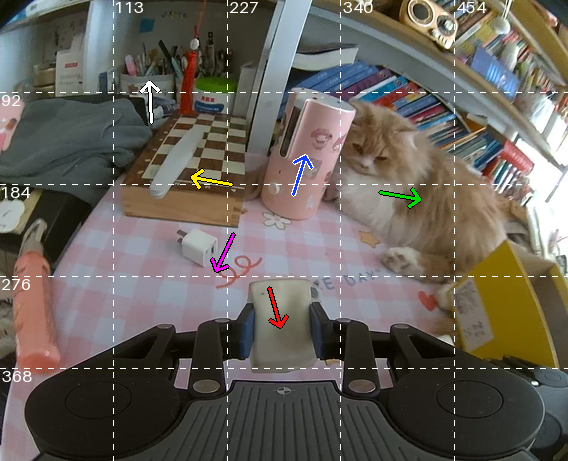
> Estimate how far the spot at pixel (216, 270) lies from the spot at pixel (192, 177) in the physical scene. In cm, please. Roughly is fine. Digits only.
11
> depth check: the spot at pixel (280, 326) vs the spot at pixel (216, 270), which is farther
spot at pixel (216, 270)
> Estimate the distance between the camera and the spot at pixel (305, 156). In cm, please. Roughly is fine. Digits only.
29
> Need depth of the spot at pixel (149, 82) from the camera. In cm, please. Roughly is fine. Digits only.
45
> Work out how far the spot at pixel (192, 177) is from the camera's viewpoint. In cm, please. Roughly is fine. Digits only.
28
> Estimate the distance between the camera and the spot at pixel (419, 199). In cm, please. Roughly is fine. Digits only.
36
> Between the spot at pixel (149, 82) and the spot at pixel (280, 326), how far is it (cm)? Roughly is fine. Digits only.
60
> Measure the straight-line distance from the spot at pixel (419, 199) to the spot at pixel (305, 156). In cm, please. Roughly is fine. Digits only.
19
